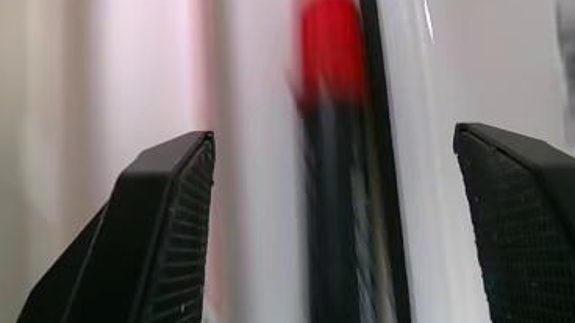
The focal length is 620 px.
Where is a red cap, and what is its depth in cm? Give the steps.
Pixel: (330, 14)
Opposite edges: (301, 34), (360, 33)
Apparent span = √((360 − 301)² + (34 − 33)²) = 59 px
Physical span ≈ 1.5 cm
Depth = focal length × physical span ÷ apparent span = 620 × 1.5 ÷ 59 = 15.8 cm
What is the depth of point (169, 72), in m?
0.164
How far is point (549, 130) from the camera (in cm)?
12.7
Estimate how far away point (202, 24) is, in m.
0.168
